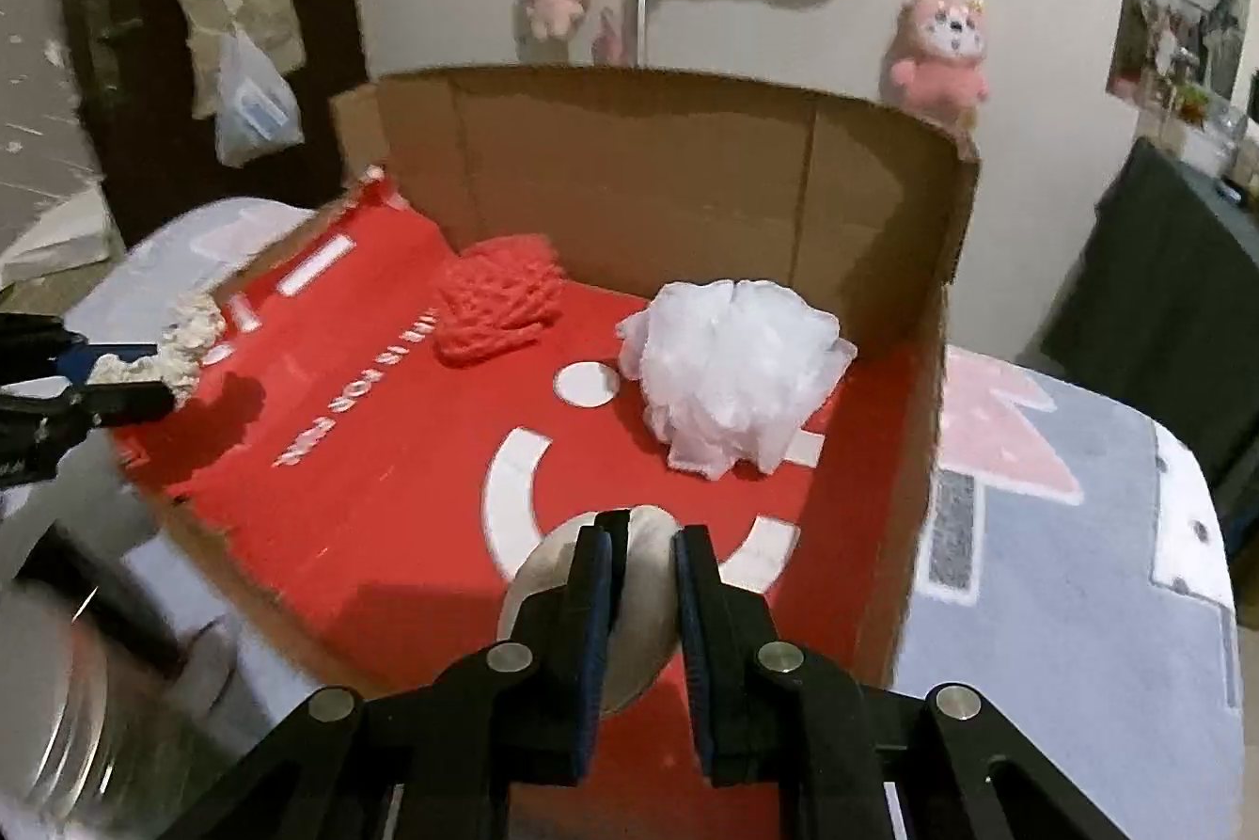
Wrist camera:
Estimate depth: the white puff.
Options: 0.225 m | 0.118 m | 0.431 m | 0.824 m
0.225 m
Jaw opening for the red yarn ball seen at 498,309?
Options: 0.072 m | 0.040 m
0.072 m
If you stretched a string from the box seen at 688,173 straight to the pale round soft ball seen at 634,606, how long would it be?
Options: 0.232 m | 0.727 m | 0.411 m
0.232 m
